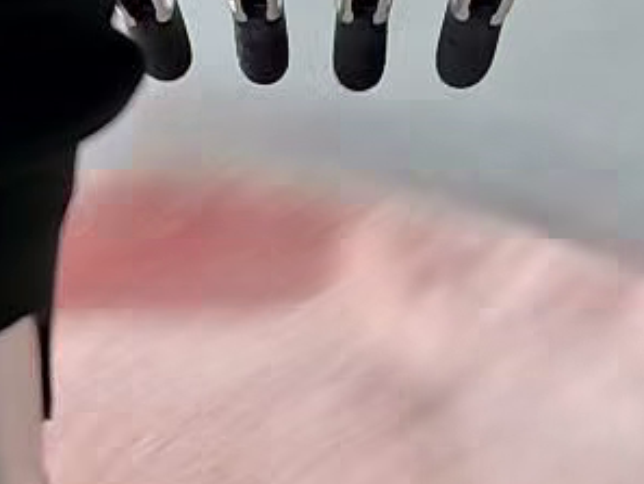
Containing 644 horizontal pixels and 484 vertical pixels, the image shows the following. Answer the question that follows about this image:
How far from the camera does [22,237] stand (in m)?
0.07

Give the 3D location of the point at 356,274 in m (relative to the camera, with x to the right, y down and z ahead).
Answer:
(0.013, 0.013, 0.274)

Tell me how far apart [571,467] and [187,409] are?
0.16m

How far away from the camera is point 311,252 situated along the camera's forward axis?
10.62 inches

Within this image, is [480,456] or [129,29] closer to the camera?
[129,29]

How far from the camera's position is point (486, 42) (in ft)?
0.55

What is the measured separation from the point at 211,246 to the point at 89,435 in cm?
8.2

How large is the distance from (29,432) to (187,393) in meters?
0.18

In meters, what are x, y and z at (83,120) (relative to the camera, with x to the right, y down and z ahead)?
(-0.023, -0.012, 0.066)

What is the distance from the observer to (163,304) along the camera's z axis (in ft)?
0.84

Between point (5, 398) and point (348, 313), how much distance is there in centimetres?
20.3

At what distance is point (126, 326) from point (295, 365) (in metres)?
0.07

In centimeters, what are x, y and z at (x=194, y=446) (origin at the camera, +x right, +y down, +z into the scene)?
(-4.8, 7.6, 25.7)

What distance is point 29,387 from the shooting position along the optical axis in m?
0.08

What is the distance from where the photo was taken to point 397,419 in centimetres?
27.4

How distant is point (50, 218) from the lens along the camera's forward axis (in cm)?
7.2

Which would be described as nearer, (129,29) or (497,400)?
(129,29)

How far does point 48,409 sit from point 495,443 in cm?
23.1

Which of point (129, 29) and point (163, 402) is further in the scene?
point (163, 402)

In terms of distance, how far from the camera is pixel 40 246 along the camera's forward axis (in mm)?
72

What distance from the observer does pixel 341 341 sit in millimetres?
271
